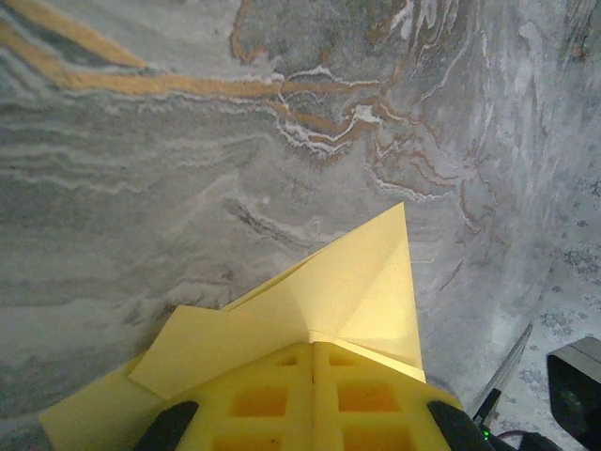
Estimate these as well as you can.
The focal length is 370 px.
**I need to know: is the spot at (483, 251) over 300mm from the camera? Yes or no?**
No

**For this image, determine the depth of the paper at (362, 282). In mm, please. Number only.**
102

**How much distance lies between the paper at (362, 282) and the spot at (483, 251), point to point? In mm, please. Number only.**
130

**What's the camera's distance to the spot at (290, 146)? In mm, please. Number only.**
67

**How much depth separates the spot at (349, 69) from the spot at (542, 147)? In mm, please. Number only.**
162

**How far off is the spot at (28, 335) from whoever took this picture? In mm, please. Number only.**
44

